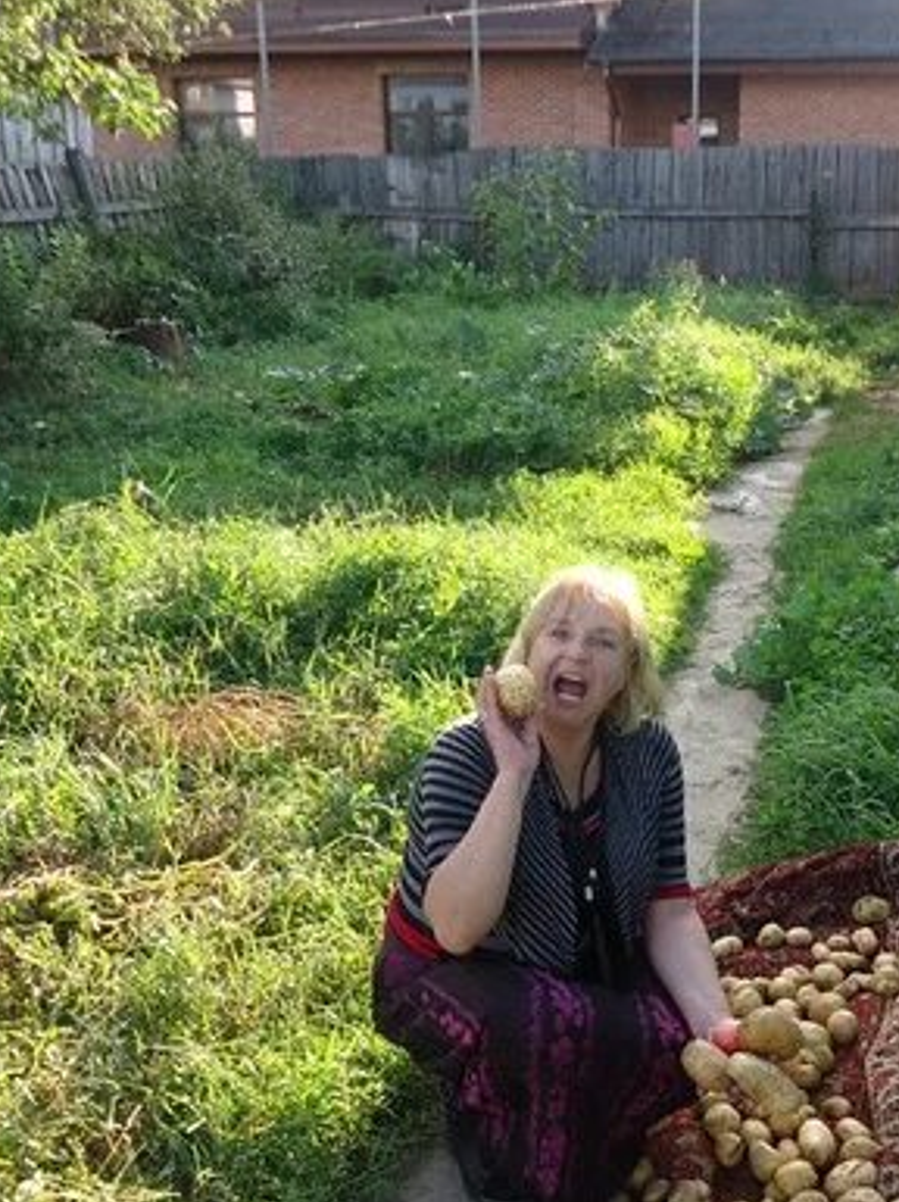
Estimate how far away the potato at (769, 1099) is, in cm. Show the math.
Edges: (731, 1055), (800, 1125)
True size ~ 18.8 cm
Size in pixels = sqrt((800 - 731)**2 + (1125 - 1055)**2) = 98 px
Focal length ~ 1450 px
Distance from the camera = focal length * true size / size in pixels = 1450 * 18.8 / 98 = 278.2 cm
